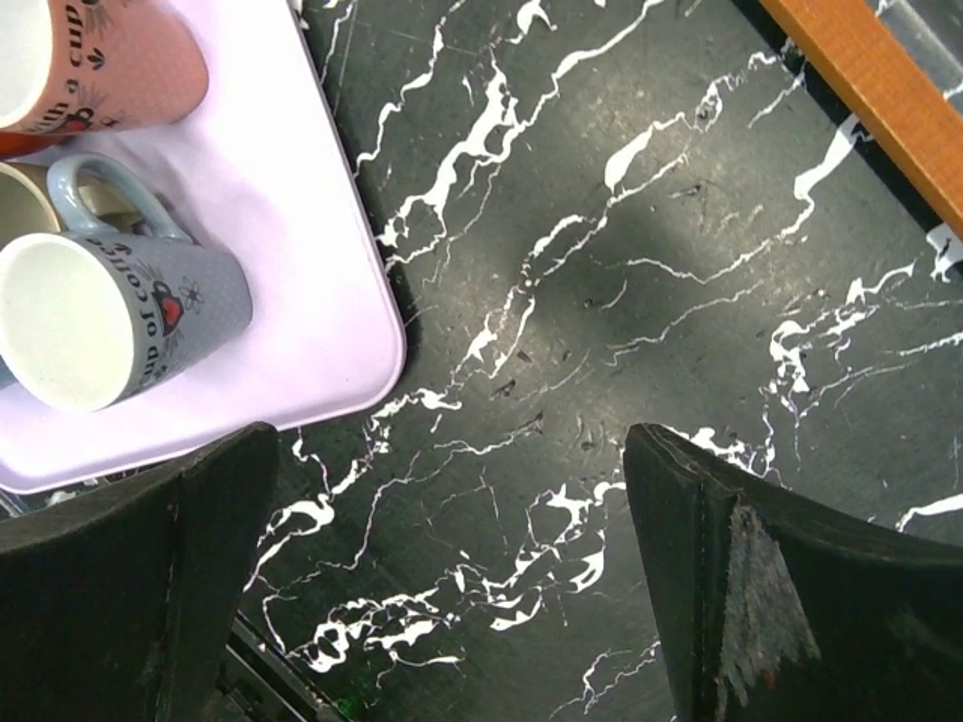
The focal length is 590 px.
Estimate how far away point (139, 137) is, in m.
0.290
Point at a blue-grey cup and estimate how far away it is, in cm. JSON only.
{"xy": [109, 312], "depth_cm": 21.6}
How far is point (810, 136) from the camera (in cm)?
22.3
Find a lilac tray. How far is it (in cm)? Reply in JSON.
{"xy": [252, 173], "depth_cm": 28.1}
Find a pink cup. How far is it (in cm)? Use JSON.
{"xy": [85, 63], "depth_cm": 20.4}
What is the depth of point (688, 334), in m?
0.254
